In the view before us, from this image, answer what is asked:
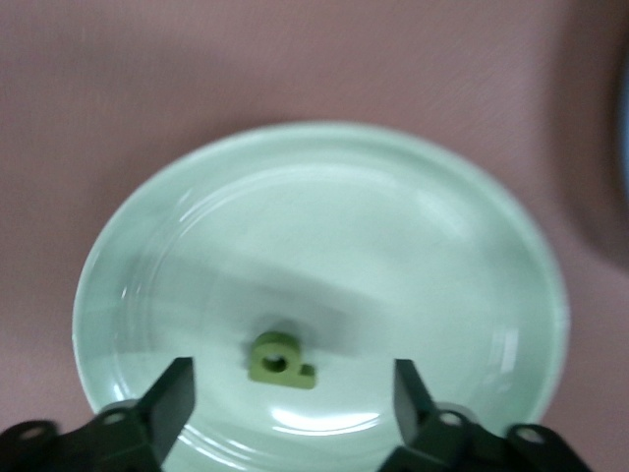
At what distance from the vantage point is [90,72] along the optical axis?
138 mm

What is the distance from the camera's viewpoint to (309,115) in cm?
14.4

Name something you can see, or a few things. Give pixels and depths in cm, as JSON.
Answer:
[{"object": "green letter", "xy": [280, 358], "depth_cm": 17.5}, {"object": "pale green plate", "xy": [324, 215], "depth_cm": 15.4}]

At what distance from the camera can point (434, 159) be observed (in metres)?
0.124

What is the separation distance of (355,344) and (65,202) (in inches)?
5.48

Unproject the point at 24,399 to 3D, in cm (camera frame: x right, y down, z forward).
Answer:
(-15.0, 8.1, 19.3)

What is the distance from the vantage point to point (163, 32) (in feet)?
0.438

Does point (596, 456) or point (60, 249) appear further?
point (596, 456)

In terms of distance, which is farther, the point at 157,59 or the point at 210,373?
the point at 210,373

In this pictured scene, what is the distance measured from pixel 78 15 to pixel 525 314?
0.671 ft

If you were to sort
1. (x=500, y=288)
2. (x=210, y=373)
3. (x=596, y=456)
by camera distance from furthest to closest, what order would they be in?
(x=596, y=456), (x=210, y=373), (x=500, y=288)

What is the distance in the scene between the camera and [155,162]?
0.150 metres

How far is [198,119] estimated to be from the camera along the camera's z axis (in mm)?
144

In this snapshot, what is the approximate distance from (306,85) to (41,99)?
0.099 metres

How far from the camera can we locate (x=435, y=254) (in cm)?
16.0

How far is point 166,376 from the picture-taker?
13.5 cm

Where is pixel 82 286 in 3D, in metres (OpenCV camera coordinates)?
(-0.086, 0.017, 0.138)

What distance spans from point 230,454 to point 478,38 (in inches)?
8.69
